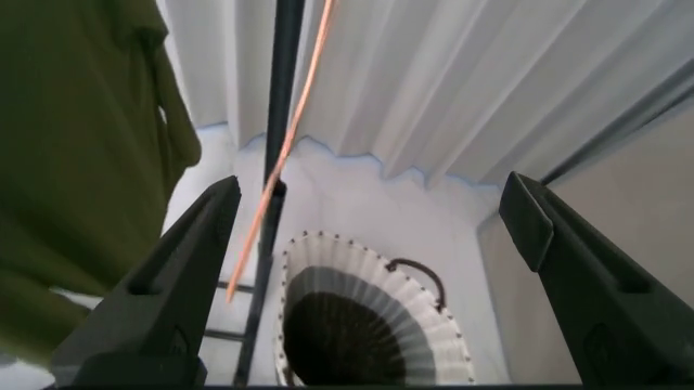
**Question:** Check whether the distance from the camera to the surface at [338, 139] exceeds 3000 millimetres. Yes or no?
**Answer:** No.

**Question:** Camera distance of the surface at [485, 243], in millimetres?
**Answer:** Looks like 1375 millimetres.

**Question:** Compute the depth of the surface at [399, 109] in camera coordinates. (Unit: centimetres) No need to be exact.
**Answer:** Approximately 117 centimetres.

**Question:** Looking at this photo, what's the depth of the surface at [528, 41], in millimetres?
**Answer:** It's about 880 millimetres away.

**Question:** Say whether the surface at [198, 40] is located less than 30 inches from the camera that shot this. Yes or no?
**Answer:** No.

